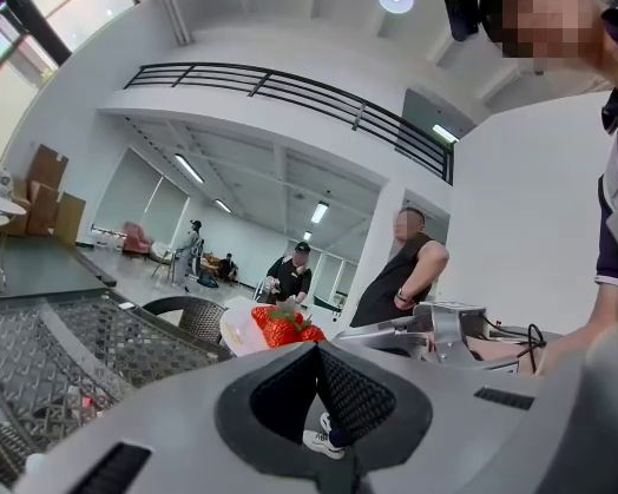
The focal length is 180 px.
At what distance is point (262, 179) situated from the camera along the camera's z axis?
3307 mm

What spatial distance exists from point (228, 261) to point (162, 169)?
2.873 metres

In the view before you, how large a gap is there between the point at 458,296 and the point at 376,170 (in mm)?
1535

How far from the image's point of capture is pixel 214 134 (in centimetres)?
228.8

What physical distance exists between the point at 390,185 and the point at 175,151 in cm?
375.6

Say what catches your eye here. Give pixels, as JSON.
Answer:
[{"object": "plate", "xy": [242, 330]}, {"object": "table", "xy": [53, 350]}]

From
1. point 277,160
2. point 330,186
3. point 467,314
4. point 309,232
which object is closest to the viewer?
point 467,314

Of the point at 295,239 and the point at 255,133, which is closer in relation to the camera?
the point at 255,133

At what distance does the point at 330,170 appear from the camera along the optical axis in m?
2.397

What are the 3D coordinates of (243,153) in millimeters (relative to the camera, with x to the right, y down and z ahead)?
(-1045, -1498, 2613)

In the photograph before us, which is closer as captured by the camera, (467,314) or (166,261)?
(467,314)

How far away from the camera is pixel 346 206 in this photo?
2961 mm

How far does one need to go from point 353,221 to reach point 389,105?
89.82 inches

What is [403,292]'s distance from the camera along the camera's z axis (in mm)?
643

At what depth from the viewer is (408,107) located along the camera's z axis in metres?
3.100

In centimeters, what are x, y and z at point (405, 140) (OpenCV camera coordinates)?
(129.8, -146.7, 207.6)

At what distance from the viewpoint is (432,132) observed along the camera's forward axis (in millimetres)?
3345

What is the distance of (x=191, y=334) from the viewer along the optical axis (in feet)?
1.680
